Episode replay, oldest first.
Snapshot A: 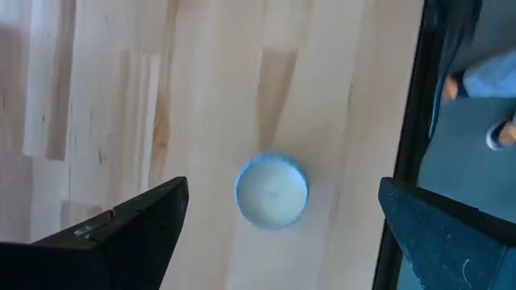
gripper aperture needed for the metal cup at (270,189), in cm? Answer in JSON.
{"answer_cm": 6.4}

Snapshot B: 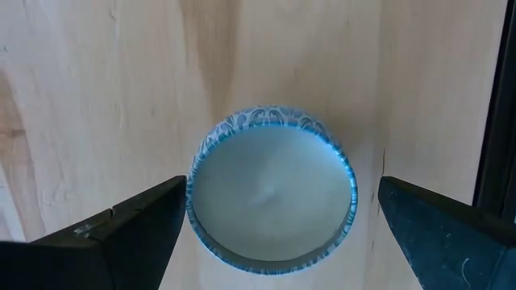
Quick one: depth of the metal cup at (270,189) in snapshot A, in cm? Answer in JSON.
{"answer_cm": 21.7}

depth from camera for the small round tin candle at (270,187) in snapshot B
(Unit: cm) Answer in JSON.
{"answer_cm": 9.6}

